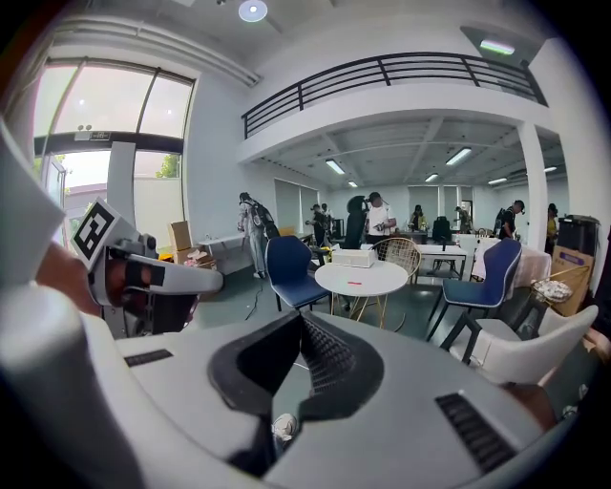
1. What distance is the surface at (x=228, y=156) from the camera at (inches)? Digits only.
104.2
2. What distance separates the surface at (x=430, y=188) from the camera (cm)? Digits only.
417.8
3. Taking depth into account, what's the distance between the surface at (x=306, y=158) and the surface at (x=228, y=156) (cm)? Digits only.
206.0
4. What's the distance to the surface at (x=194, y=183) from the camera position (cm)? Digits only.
212.0
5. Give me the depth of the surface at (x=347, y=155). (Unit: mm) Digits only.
3461
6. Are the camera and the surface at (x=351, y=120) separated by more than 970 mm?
yes
